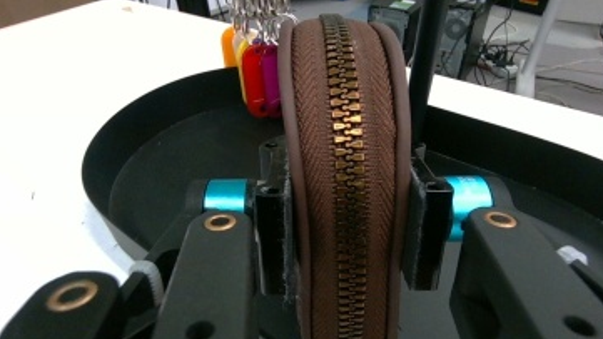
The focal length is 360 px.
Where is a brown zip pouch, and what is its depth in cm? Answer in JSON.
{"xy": [341, 59], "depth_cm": 8.7}
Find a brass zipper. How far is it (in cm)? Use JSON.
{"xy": [346, 107], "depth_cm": 8.4}
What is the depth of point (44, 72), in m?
0.327
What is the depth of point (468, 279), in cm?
7.4
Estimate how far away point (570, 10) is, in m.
1.288
